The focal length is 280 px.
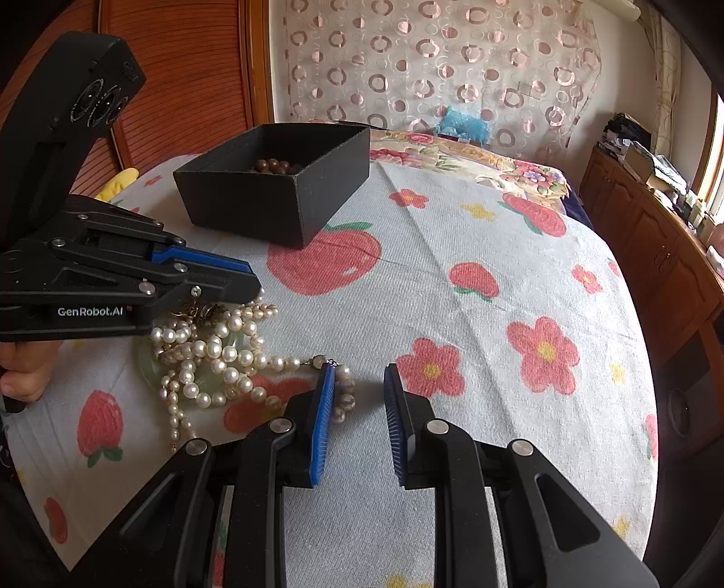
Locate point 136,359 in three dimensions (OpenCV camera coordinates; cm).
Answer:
(-13.9, 3.4, 12.9)

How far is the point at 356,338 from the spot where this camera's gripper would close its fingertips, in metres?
0.025

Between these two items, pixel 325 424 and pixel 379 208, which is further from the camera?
pixel 379 208

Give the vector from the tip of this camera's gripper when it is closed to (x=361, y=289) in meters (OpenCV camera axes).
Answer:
(-0.001, -0.046, 0.037)

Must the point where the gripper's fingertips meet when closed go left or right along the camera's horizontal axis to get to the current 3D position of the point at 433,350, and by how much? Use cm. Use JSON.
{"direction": "right", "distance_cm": 3.7}

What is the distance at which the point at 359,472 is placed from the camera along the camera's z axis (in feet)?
0.333

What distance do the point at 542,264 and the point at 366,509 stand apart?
8.15 inches

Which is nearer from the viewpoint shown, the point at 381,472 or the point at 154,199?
the point at 381,472

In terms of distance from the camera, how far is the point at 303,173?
0.150 m

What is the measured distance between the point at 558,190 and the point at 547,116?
3.094ft

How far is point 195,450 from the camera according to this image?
6.1 cm

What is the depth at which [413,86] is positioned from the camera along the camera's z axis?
146.3 centimetres

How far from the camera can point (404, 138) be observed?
1.140m

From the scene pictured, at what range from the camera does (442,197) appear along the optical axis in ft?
0.797

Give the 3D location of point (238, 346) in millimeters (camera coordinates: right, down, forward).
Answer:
(-63, 21, 132)

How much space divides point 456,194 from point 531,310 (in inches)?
5.78

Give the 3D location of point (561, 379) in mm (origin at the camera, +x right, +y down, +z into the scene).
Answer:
(115, 43, 125)

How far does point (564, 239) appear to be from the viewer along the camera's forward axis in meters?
0.213

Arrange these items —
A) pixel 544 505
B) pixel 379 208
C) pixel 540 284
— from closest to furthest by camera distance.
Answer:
pixel 544 505 → pixel 540 284 → pixel 379 208

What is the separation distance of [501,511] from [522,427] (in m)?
0.071

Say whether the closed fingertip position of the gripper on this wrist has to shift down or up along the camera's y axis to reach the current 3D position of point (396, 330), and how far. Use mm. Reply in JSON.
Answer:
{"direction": "up", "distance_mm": 23}

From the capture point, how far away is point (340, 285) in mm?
168

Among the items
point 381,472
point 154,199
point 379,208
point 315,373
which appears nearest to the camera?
point 381,472

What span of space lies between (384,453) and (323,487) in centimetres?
3.0

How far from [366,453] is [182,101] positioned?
4.000 ft

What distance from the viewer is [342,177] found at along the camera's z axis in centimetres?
20.3

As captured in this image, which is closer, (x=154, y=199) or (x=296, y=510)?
(x=296, y=510)
